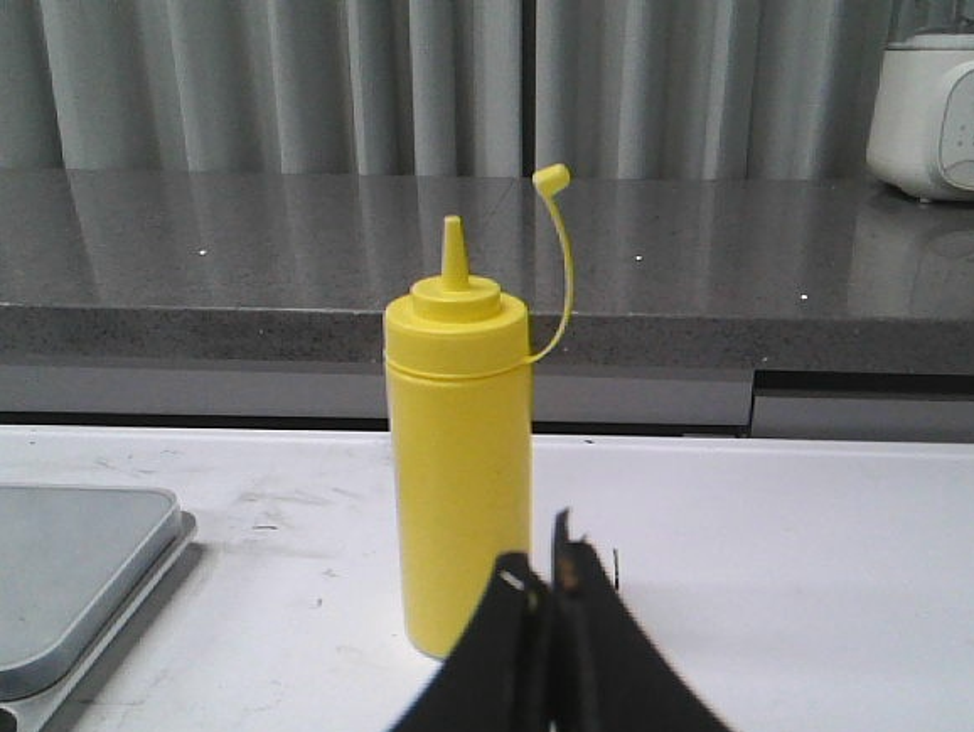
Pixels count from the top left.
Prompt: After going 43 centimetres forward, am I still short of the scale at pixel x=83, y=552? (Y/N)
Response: N

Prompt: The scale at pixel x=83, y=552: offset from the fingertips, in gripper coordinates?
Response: Left: 22.4 centimetres; down: 14.9 centimetres; forward: 25.4 centimetres

